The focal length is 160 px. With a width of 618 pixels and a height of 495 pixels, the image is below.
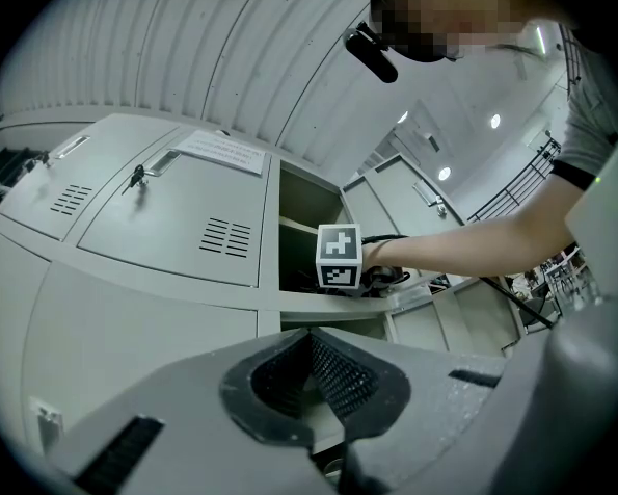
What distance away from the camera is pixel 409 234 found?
1.171 ft

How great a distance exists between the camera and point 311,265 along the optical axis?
21.12 inches

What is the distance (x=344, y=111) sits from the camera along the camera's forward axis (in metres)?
1.130

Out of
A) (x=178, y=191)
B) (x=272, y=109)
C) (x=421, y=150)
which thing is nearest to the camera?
(x=178, y=191)

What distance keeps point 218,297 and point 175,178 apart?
231mm

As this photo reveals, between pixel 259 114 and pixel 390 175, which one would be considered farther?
pixel 259 114

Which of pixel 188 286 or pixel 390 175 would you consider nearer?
pixel 188 286

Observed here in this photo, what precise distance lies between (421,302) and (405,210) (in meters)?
0.246

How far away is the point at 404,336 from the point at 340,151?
151.1 centimetres

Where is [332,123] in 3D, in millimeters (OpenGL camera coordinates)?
(223, 1136, -1213)

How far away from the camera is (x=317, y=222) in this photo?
0.682 metres

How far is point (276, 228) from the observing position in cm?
27.7

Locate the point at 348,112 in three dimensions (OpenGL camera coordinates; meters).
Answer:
(0.357, 1.204, -1.135)

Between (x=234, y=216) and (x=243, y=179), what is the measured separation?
11.7cm

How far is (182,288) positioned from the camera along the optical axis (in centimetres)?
14.4

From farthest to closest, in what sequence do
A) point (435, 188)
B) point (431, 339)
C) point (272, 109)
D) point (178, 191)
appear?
point (272, 109)
point (435, 188)
point (431, 339)
point (178, 191)

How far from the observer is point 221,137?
1.191ft

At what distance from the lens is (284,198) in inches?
22.09

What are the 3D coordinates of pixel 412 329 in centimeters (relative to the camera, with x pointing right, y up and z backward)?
(21.5, -16.7, -26.7)

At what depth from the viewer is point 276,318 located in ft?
0.608

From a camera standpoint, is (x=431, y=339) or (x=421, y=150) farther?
(x=421, y=150)

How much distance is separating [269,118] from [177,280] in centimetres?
153.9

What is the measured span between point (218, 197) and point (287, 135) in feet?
4.617
